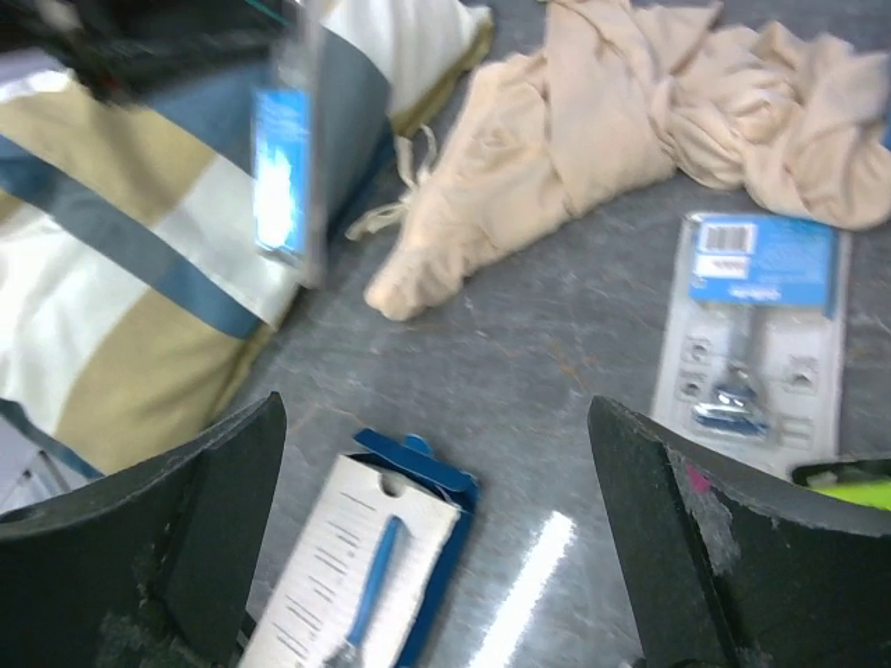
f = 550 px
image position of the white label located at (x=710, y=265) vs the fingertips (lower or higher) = higher
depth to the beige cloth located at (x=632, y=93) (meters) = 0.42
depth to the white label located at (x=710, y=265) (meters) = 0.38
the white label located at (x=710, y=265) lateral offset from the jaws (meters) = 0.19 right
